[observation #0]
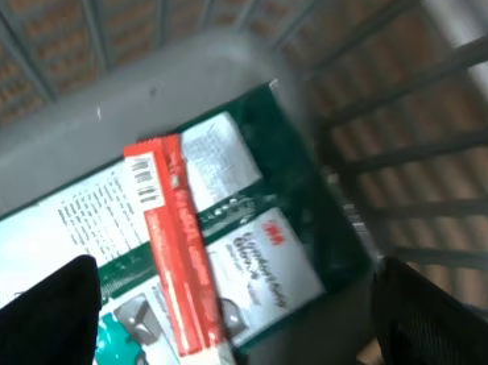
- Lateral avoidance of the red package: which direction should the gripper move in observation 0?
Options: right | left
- right
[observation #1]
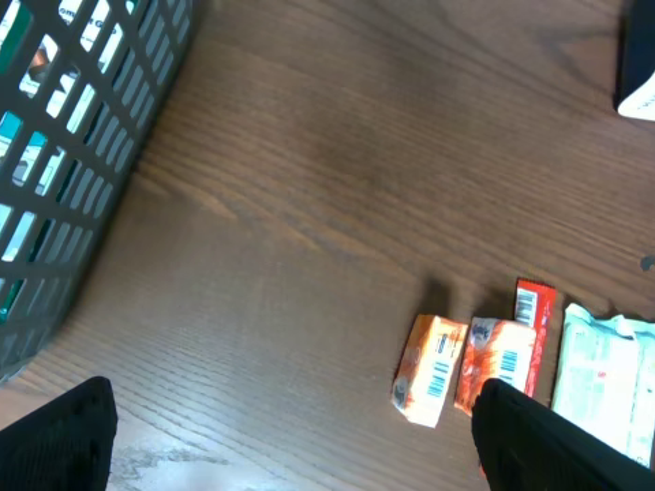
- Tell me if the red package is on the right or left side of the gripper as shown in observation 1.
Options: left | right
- right
